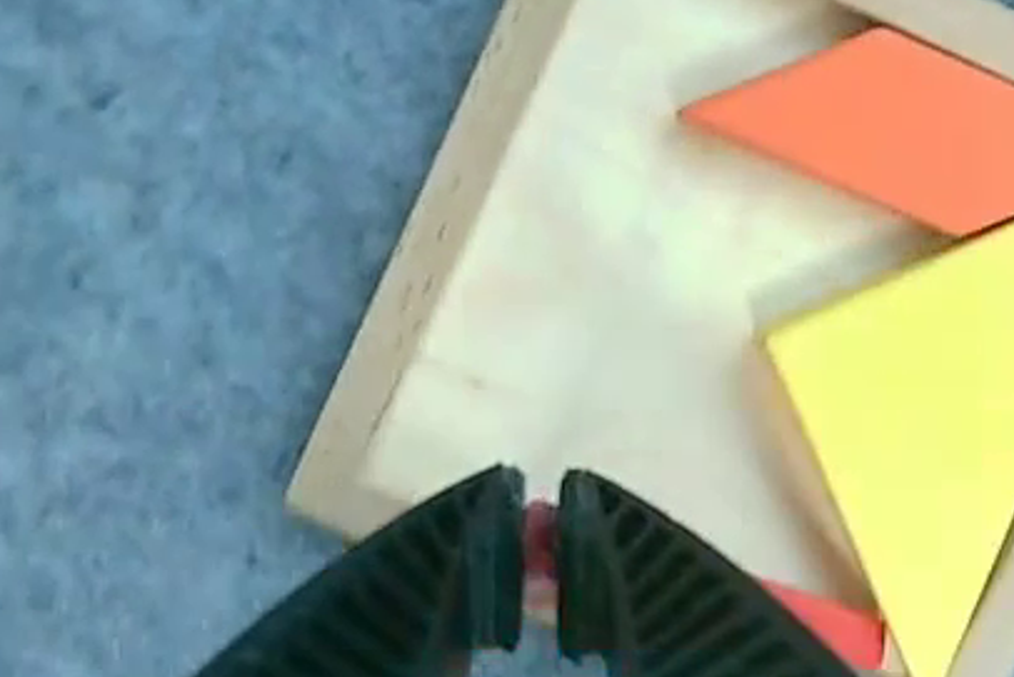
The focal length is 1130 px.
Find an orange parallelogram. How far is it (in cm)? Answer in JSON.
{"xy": [917, 128], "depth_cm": 18.7}
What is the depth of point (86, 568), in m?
0.194
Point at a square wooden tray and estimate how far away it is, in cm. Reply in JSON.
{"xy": [450, 203], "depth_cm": 18.9}
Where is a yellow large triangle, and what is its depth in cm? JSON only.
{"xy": [967, 380], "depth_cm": 19.1}
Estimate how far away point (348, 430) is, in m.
0.192
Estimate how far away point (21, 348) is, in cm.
19.0
